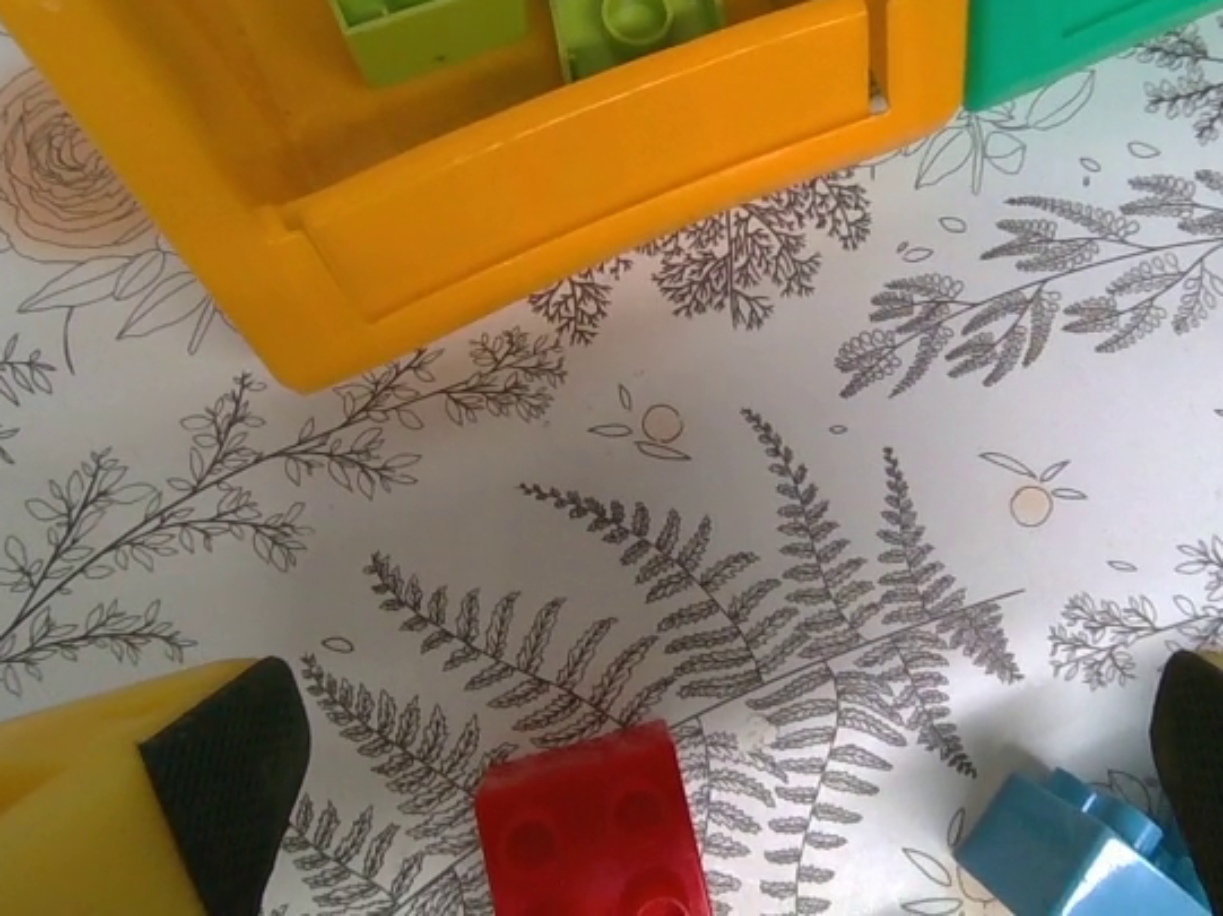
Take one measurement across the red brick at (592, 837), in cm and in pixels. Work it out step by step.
Actual size ≈ 3.2 cm
Opposite edges: (483, 862), (691, 816)
Size in the image = √((691 − 483)² + (862 − 816)²) = 213 px
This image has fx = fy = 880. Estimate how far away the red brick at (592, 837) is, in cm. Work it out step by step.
Depth = focal length × actual size ÷ size in the image = 880 × 3.2 ÷ 213 = 13.2 cm
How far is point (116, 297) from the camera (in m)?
0.16
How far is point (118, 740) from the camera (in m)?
0.07
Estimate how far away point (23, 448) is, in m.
0.15
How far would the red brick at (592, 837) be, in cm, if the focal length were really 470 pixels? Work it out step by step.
Depth = focal length × actual size ÷ size in the image = 470 × 3.2 ÷ 213 = 7.1 cm
